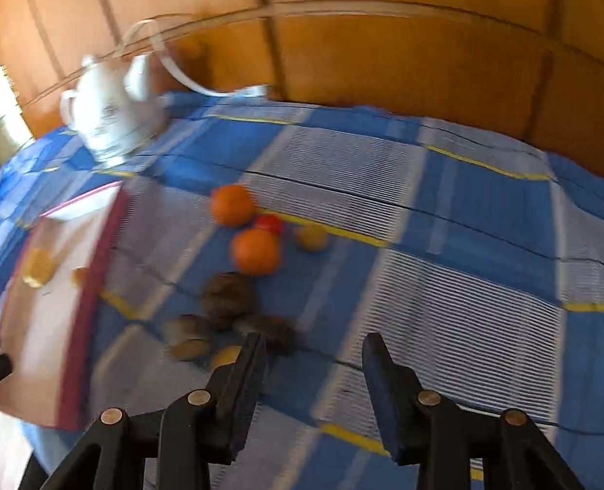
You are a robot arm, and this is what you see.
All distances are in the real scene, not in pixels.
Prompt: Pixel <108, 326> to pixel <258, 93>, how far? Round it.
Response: 39 centimetres

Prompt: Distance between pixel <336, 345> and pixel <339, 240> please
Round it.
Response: 9 centimetres

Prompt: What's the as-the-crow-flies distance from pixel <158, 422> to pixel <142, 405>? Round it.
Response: 17 centimetres

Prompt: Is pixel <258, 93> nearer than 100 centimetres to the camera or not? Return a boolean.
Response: True

